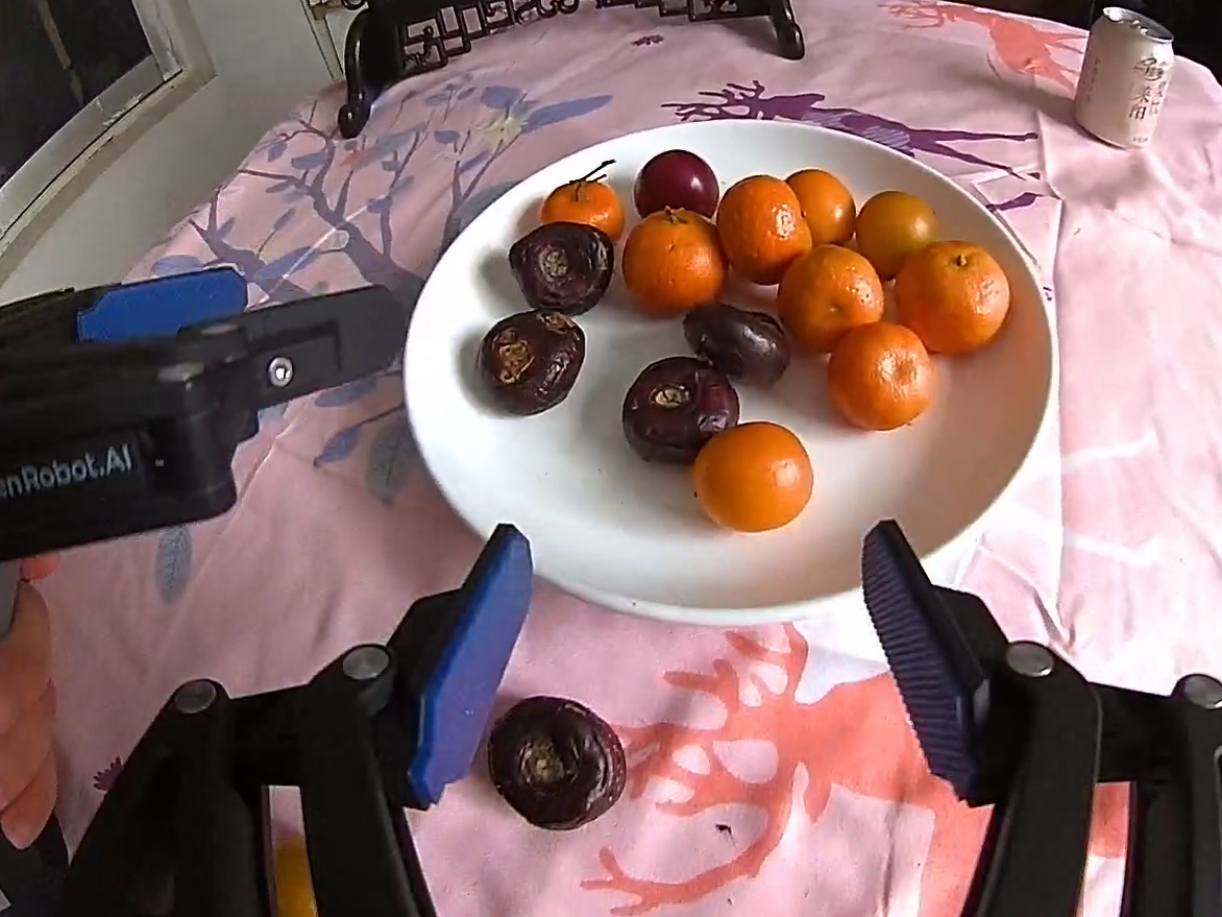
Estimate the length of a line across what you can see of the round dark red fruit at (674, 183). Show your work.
True size ~ 3.8 cm
Edge pixels: (636, 183), (717, 184)
Size in pixels = sqrt((717 - 636)**2 + (184 - 183)**2) = 81 px
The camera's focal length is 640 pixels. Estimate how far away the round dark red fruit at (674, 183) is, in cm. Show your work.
Distance = focal length * true size / size in pixels = 640 * 3.8 / 81 = 30.0 cm
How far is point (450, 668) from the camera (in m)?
0.08
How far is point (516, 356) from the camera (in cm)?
23.7
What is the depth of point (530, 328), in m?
0.24
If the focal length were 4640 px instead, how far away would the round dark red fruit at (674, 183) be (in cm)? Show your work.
Distance = focal length * true size / size in pixels = 4640 * 3.8 / 81 = 217.7 cm
